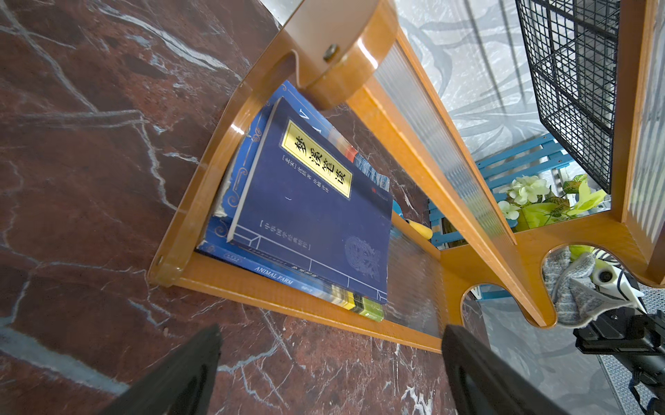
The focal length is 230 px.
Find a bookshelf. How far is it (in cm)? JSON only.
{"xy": [347, 65], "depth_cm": 7.1}
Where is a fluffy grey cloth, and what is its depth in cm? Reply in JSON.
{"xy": [580, 303], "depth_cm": 37.4}
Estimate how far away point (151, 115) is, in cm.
17.8
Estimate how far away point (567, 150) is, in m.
0.40
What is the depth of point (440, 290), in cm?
46.3
